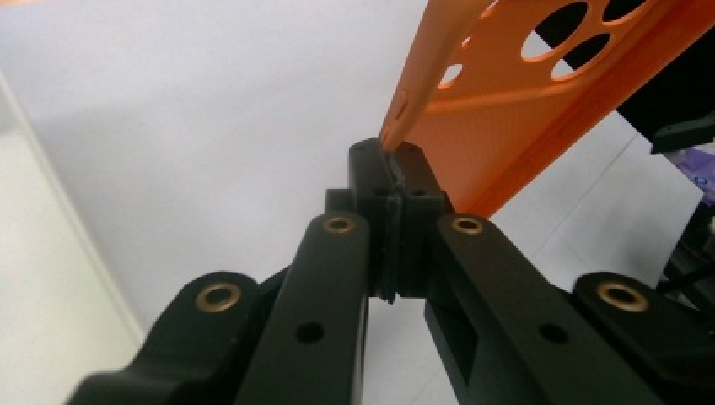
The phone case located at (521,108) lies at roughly 13.8 cm from the camera.
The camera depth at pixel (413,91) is 9.8 cm.
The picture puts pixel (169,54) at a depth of 28.9 cm.
